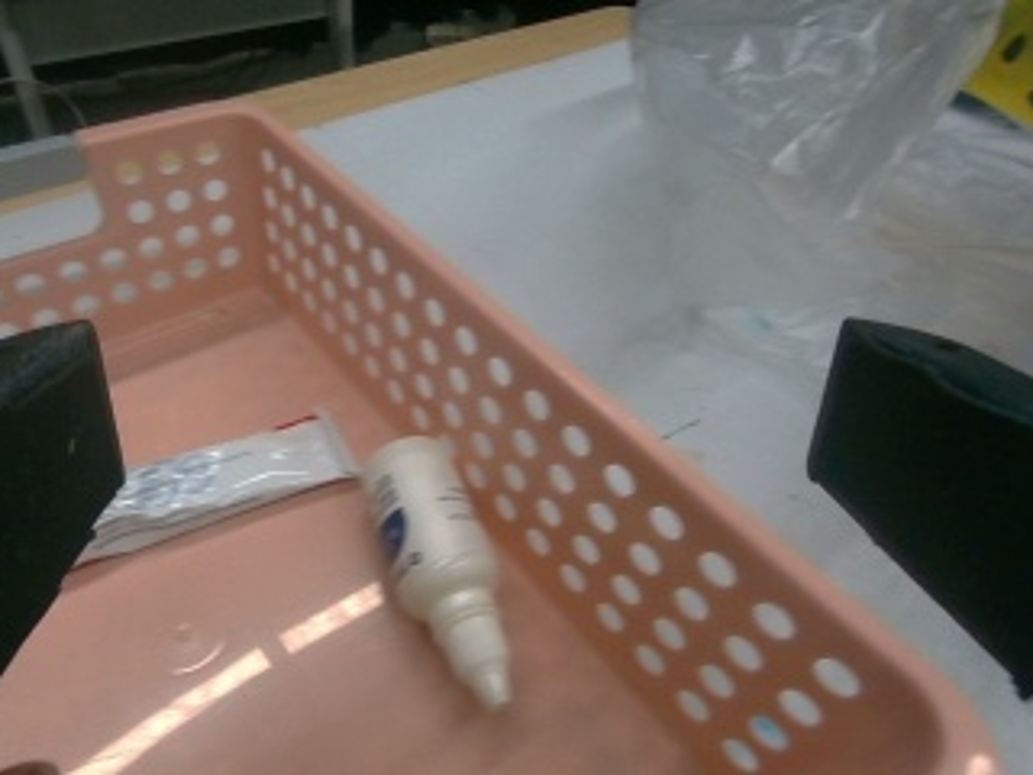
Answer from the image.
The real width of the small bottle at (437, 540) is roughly 1.2 in.
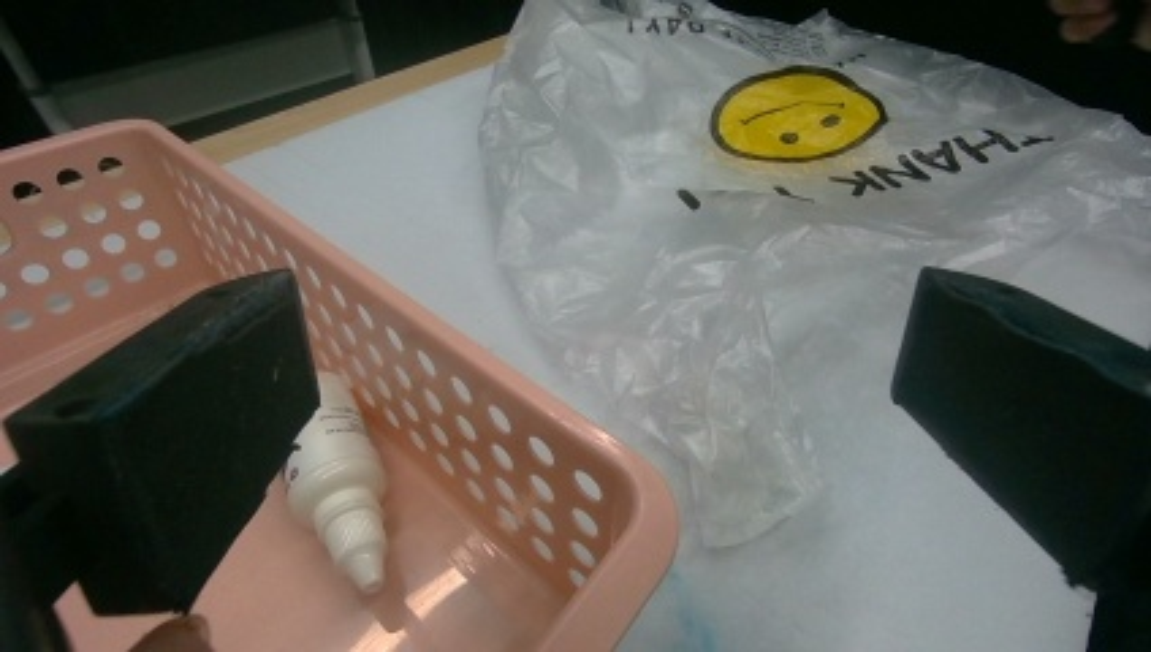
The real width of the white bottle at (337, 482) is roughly 1.2 in.
